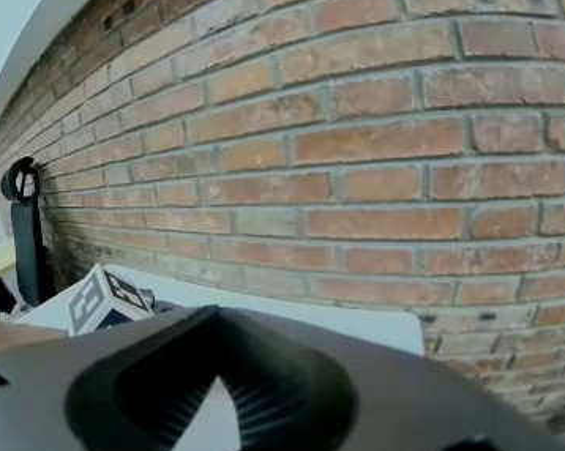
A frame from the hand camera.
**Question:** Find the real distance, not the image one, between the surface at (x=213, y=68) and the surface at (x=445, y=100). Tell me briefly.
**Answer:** Around 32.6 centimeters, point to point.

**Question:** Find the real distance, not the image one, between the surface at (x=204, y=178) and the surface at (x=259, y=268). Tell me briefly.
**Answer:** Around 19.2 centimeters, point to point.

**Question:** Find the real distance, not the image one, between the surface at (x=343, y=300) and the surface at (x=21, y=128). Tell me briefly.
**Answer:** Around 126.1 centimeters, point to point.

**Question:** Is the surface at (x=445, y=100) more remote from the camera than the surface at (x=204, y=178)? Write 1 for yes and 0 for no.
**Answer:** 0

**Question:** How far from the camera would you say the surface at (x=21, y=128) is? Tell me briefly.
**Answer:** That's 56.0 centimeters.

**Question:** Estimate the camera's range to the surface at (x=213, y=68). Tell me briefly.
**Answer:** Looks like 31.0 centimeters.

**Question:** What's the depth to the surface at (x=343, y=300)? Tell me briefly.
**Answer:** It's roughly 41.1 centimeters from the lens.

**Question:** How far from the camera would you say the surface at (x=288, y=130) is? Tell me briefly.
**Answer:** It's 32.3 centimeters away.

